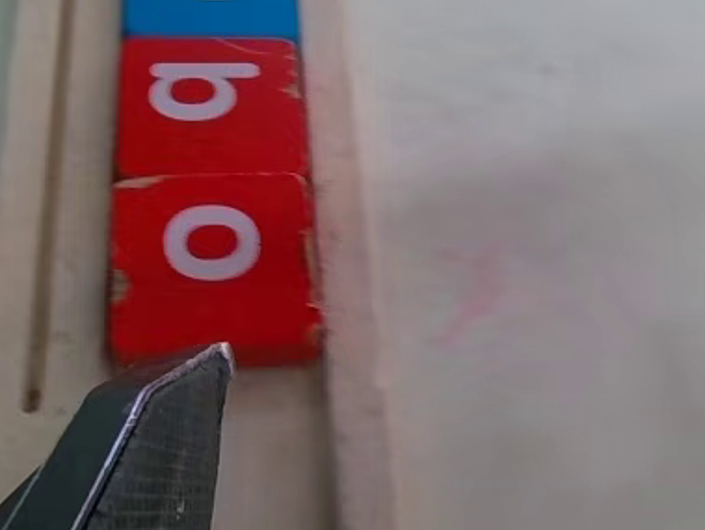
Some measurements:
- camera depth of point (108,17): 14 cm
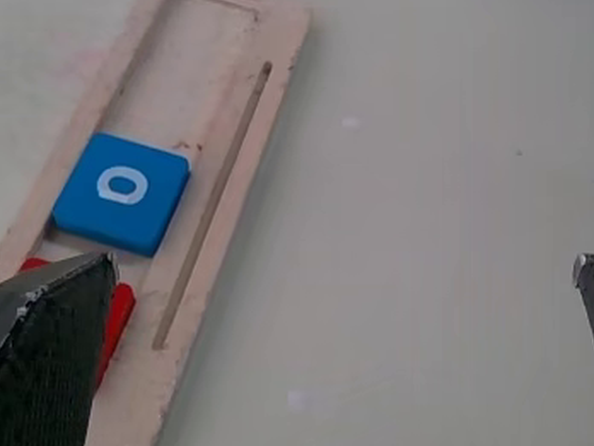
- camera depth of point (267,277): 19 cm
